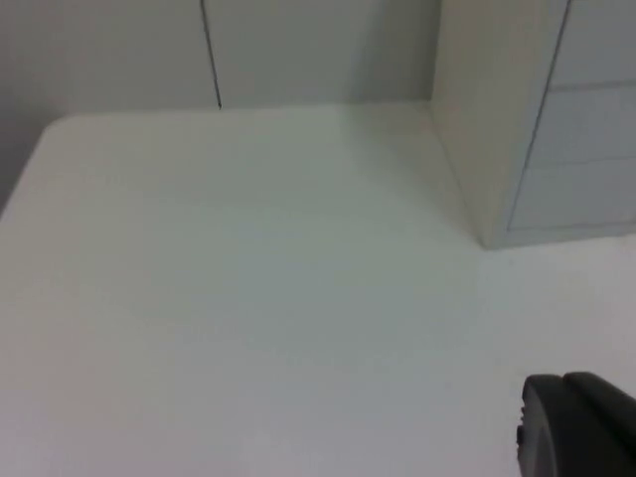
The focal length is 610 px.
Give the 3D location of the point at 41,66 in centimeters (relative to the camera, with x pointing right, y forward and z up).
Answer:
(-33.2, 72.8, 21.7)

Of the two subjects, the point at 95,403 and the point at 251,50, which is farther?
the point at 251,50

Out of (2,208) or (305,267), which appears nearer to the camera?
(305,267)

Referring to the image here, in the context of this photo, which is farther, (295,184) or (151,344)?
(295,184)

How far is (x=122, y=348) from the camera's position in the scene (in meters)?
0.502

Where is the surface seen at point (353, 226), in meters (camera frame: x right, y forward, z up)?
(0.032, 0.610, 0.023)

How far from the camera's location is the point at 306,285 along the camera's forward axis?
550 millimetres

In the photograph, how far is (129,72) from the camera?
0.739 metres

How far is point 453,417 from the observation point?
45.0cm

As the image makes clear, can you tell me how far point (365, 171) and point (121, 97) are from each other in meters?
0.325

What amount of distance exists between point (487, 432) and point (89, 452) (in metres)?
0.282

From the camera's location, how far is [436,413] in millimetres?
452

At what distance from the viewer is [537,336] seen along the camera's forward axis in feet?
1.653

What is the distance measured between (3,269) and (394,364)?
0.371 m

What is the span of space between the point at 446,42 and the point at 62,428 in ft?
1.745

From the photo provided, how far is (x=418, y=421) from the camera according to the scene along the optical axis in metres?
0.447

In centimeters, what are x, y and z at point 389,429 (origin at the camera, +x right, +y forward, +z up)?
(4.9, 44.3, -13.1)

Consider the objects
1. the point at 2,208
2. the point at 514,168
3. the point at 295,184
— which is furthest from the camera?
the point at 2,208

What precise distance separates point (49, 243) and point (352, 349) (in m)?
0.319

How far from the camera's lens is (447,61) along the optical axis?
675mm

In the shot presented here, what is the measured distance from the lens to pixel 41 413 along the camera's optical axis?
45.7 cm

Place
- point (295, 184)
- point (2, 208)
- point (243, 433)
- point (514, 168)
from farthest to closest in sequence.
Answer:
point (2, 208)
point (295, 184)
point (514, 168)
point (243, 433)

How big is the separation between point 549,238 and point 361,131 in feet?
0.864
